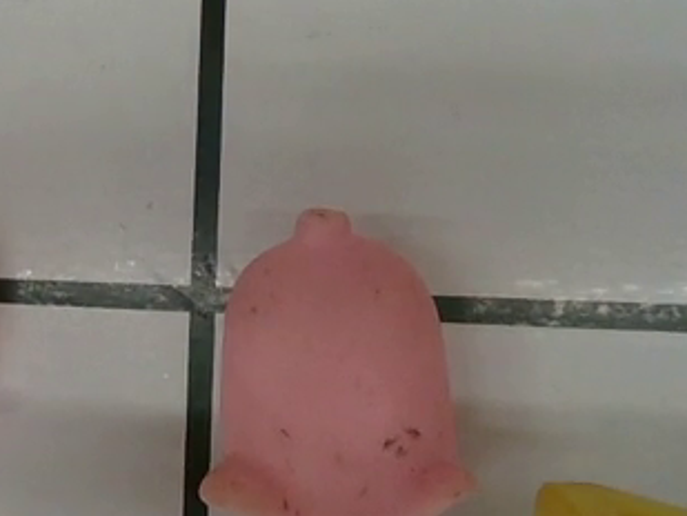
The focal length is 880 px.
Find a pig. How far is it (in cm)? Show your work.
Pixel: (332, 394)
Opposite edges: (224, 309), (446, 508)
Size in the image = √((446 − 224)² + (508 − 309)²) = 298 px
Actual size ≈ 3.6 cm
Depth = focal length × actual size ÷ size in the image = 880 × 3.6 ÷ 298 = 10.6 cm
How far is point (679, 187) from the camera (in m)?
0.127
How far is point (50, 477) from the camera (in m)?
0.139
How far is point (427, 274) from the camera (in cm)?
13.2
